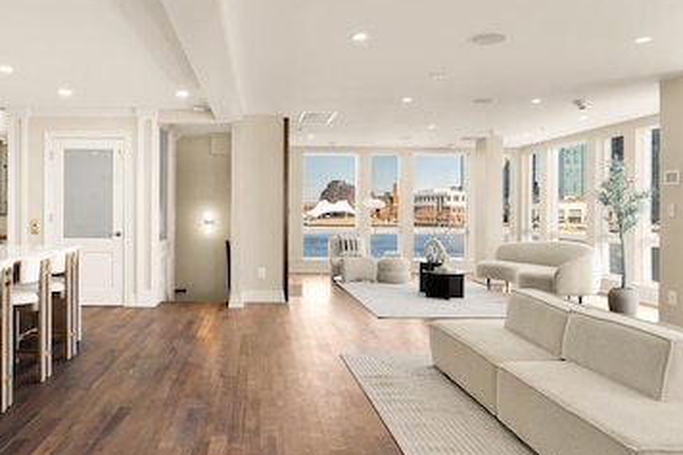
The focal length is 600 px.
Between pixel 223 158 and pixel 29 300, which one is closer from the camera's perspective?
pixel 29 300

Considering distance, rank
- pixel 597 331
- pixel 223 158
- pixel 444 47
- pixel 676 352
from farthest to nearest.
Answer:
pixel 223 158 → pixel 444 47 → pixel 597 331 → pixel 676 352

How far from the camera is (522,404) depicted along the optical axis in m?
3.16

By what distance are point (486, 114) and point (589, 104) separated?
1.32 m

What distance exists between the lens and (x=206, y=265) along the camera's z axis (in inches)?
367

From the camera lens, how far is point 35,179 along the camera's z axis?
7.28m

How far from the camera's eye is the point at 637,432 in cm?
243

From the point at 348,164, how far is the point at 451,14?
8.30 m

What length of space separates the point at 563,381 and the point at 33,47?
4.42 meters

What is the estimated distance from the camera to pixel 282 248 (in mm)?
8141

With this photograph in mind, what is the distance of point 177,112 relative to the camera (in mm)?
7547

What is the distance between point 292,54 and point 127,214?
3572 millimetres

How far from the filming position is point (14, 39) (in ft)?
14.1

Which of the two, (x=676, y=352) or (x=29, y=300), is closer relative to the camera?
(x=676, y=352)

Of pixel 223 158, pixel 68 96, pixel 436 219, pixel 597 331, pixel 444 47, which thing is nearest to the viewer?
pixel 597 331

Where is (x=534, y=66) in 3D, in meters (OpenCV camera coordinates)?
(1.74, -1.49, 5.72)

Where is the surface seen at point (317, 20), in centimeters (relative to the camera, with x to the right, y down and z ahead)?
(-18, -145, 414)

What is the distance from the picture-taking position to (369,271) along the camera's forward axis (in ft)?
34.0

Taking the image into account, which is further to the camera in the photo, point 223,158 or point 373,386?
point 223,158

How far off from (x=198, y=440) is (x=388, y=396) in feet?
4.44

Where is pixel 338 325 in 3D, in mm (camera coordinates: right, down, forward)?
(-61, 1055, 6547)

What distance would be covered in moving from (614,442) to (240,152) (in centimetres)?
628

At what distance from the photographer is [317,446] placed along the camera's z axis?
10.3 ft
